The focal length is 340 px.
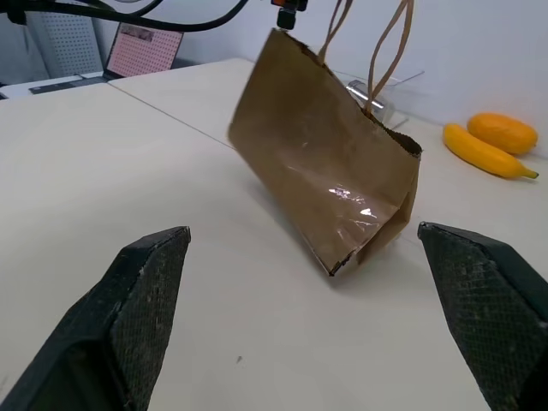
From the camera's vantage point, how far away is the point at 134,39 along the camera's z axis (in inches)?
41.80

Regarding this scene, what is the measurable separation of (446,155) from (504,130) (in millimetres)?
116

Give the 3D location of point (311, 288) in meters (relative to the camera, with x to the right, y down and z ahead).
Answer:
(0.036, 0.074, 0.306)

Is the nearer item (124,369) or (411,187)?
(124,369)

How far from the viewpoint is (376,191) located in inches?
11.02

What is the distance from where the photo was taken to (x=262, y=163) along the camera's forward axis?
1.166 ft

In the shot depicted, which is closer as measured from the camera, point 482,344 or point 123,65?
point 482,344

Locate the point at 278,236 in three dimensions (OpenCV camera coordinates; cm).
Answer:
(0.8, 3.2, 35.7)

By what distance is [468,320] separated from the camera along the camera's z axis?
3.04 inches

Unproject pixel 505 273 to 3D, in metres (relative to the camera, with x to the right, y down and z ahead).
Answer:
(0.046, 0.013, 0.067)

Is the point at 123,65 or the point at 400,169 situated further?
the point at 123,65

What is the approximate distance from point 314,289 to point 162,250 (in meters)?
0.24

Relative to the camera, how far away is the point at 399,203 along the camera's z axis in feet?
0.88

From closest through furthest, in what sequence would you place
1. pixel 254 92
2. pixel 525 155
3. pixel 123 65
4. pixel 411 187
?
pixel 411 187 → pixel 254 92 → pixel 525 155 → pixel 123 65

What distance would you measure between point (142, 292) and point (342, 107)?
256 mm

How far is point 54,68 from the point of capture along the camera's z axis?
1.19 meters

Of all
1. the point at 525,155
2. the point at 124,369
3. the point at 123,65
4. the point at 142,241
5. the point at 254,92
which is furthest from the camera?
the point at 123,65

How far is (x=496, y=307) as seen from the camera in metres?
0.07

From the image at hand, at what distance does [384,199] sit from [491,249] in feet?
0.69

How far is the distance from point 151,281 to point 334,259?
0.23 metres

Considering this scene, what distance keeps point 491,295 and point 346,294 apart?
0.24 meters

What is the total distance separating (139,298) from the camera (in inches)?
2.64

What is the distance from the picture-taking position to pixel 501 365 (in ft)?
0.22
